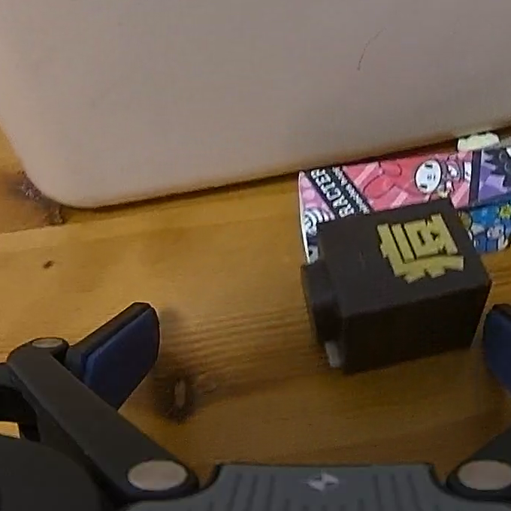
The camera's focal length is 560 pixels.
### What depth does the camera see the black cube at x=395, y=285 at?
About 139mm.

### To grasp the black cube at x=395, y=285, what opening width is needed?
About 47mm.

